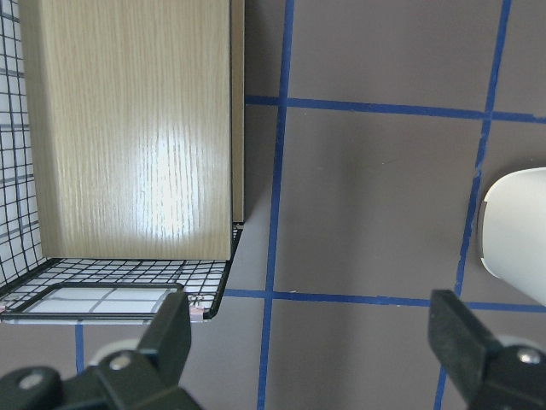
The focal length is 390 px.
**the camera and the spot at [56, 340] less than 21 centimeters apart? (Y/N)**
N.

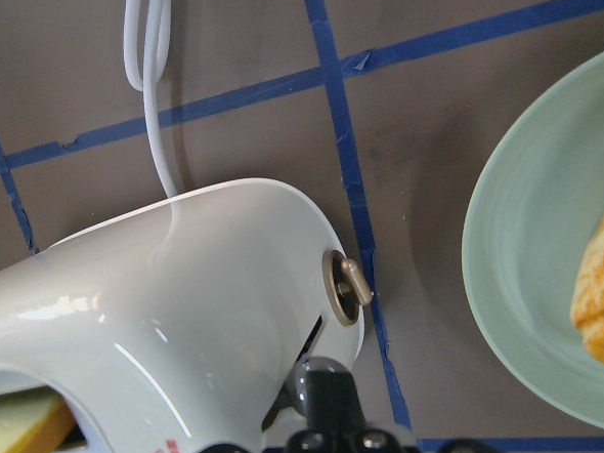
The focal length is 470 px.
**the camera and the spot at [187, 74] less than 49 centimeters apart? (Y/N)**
Y.

